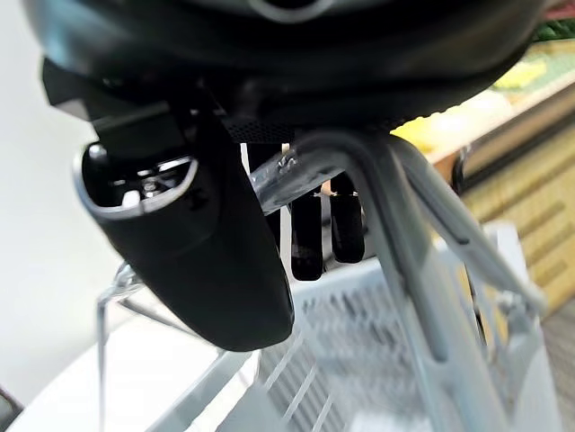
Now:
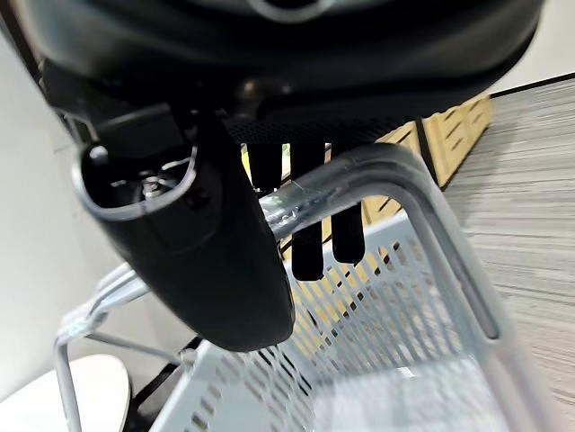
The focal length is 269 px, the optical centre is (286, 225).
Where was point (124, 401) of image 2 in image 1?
hidden
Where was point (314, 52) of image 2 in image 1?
on the gripper
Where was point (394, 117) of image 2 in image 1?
on the gripper
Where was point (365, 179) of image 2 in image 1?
moved
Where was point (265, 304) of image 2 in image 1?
on the gripper
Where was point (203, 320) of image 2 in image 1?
on the gripper
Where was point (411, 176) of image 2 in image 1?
moved
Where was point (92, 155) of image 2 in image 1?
on the gripper
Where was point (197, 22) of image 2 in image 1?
on the gripper
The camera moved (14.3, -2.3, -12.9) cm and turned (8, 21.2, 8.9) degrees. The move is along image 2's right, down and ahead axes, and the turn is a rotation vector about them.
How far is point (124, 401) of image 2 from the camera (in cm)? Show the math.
Same point in image 1: hidden, so can't triangulate
Estimated depth: about 68.5 cm
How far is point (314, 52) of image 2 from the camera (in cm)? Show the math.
Same point in image 1: it moves with the camera, so can't triangulate
Estimated depth: about 4.9 cm
